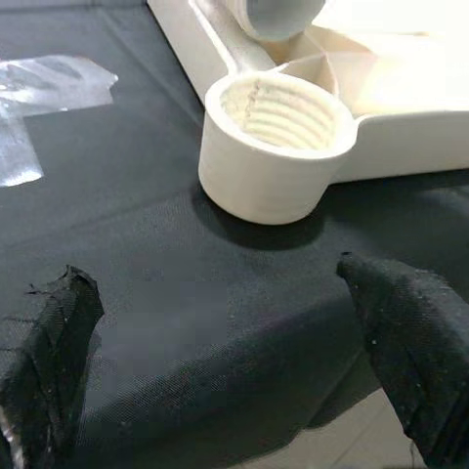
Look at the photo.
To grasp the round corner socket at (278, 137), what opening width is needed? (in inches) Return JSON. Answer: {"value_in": 2.2}
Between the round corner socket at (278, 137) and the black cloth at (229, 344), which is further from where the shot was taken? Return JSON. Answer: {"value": "round corner socket"}
